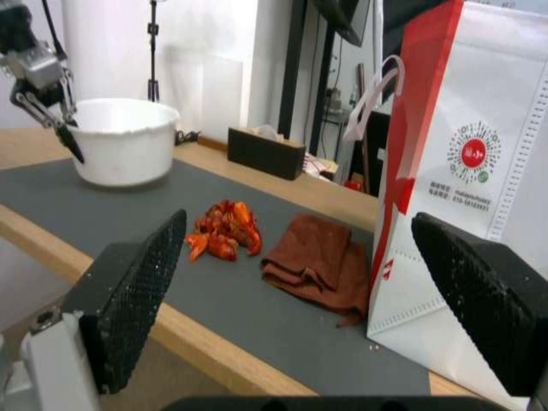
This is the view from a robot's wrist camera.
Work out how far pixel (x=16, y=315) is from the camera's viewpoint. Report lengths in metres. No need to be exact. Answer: 1.27 m.
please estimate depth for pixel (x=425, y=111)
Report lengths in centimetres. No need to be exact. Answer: 27 cm.
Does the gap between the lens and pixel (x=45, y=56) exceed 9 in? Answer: Yes.
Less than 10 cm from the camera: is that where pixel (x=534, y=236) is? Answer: No.
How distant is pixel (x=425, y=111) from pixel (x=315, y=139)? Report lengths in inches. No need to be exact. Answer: 52 in.
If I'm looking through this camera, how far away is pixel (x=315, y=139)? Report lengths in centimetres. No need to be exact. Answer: 157 cm.
